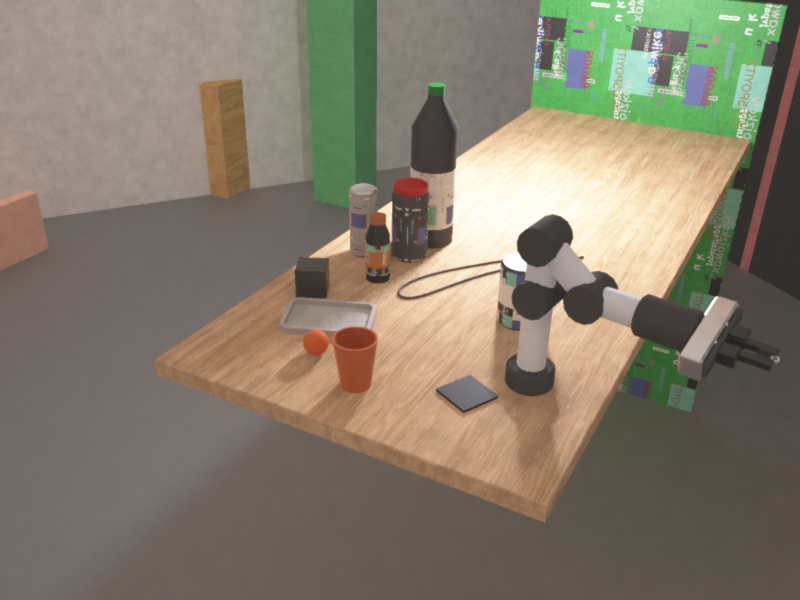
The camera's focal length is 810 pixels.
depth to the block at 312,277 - 1.40 m
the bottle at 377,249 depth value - 1.43 m
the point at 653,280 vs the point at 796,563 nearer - the point at 653,280
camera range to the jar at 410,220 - 1.49 m
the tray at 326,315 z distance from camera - 1.36 m
